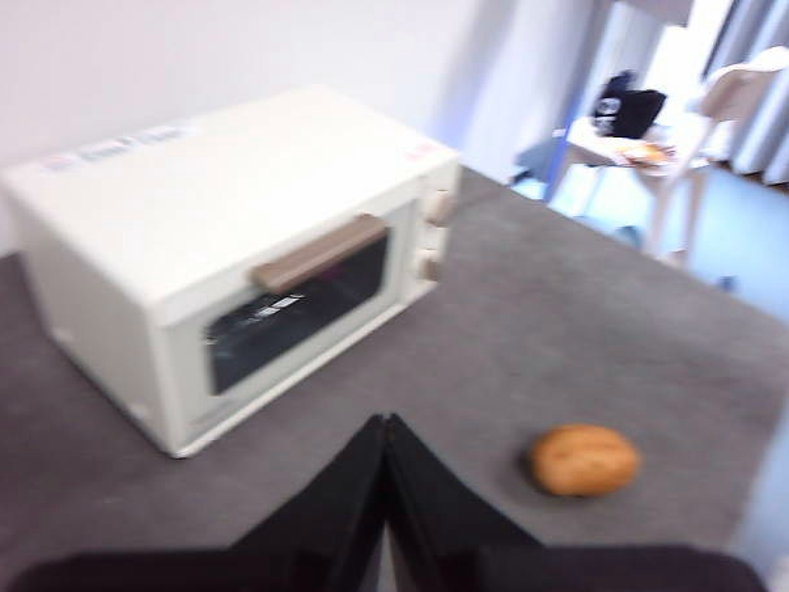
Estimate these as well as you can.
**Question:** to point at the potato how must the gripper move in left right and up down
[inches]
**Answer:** right: 6.9 and down: 9.1

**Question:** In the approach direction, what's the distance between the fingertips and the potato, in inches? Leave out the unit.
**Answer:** 13.4

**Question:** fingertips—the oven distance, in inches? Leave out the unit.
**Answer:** 13.4

